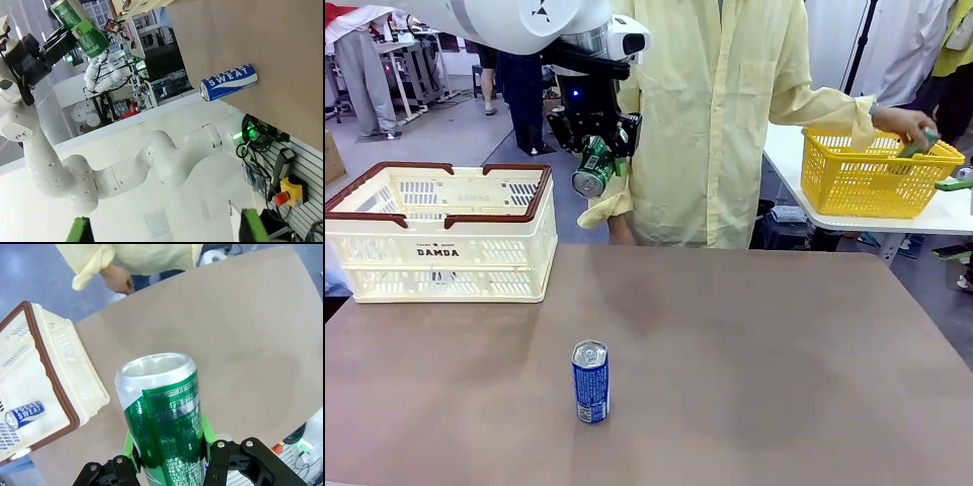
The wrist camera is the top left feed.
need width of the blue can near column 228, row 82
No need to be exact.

5 cm

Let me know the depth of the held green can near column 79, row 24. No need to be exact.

49 cm

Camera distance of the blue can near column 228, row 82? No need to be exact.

60 cm

